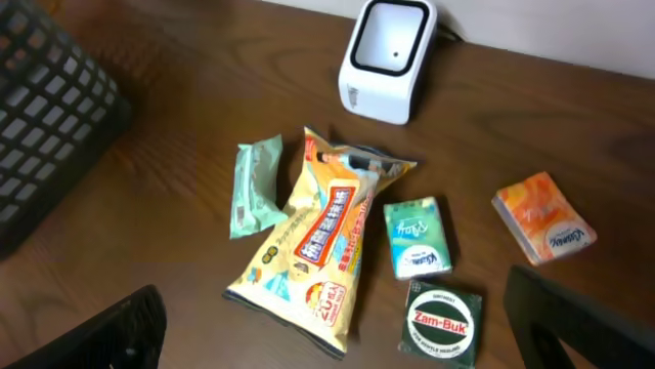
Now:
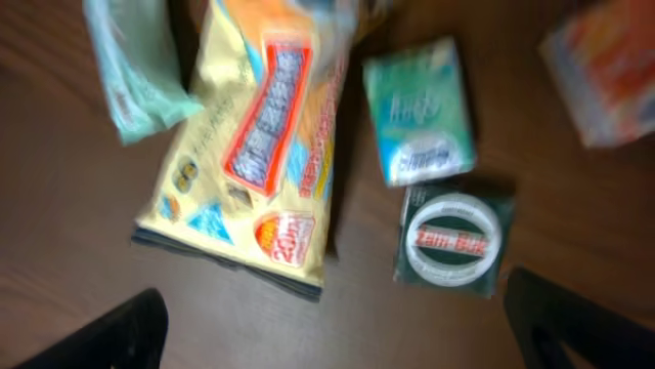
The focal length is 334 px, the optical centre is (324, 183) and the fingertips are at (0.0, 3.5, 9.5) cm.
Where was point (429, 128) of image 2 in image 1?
[422, 240]
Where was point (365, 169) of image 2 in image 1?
[382, 272]
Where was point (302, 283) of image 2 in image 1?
[331, 345]
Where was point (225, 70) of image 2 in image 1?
[304, 200]
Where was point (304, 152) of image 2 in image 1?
[344, 241]
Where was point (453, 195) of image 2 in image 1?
[440, 289]
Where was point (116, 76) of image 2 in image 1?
[243, 196]
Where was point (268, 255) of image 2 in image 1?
[311, 313]
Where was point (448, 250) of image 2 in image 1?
[438, 327]
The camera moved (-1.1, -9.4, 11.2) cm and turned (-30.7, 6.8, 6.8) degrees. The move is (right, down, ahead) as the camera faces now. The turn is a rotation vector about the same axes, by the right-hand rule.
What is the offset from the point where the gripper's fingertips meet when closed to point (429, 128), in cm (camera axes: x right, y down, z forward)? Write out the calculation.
Same point in image 1: (422, 240)
Lens distortion: small
Corrected for the turn = (422, 240) rotated by (30.7, -6.8, -6.8) degrees = (379, 45)
Shift in y = 45 − 128 = -83 px
Pixels from centre = 45 − 183 = -138 px
Depth = (focal length × move down − pixels from centre × move ahead) ÷ shift = (334 × (-9.4) − (-138) × 11.2) ÷ (-83) = (-3139.6 − (-1545.6)) ÷ (-83) = -1594 ÷ (-83) = 19.2 cm
Right of the camera = (x − centre x) × depth ÷ focal length = (429 − 324) × 19.2 ÷ 334 = 6.0 cm
Down from the camera = (y − centre y) × depth ÷ focal length = (128 − 183) × 19.2 ÷ 334 = -3.2 cm
From the fingertips = (right, down, depth) − fingertips = (6.0, -3.2, 19.2) − (0.0, 3.5, 9.5) = (6.0, -6.7, 9.7) cm
If I closed now, would that point be between the fingertips? no
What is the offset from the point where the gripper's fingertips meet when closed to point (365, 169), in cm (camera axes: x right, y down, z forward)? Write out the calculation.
Same point in image 1: (382, 272)
Lens distortion: small
Corrected for the turn = (382, 272) rotated by (30.7, -6.8, -6.8) degrees = (340, 84)
Shift in y = 84 − 169 = -85 px
Pixels from centre = 84 − 183 = -99 px
Depth = (focal length × move down − pixels from centre × move ahead) ÷ shift = (334 × (-9.4) − (-99) × 11.2) ÷ (-85) = (-3139.6 − (-1108.8)) ÷ (-85) = -2030.8 ÷ (-85) = 23.9 cm
Right of the camera = (x − centre x) × depth ÷ focal length = (365 − 324) × 23.9 ÷ 334 = 2.9 cm
Down from the camera = (y − centre y) × depth ÷ focal length = (169 − 183) × 23.9 ÷ 334 = -1.0 cm
From the fingertips = (right, down, depth) − fingertips = (2.9, -1.0, 23.9) − (0.0, 3.5, 9.5) = (2.9, -4.5, 14.4) cm
If I closed now, would that point be between the fingertips? no
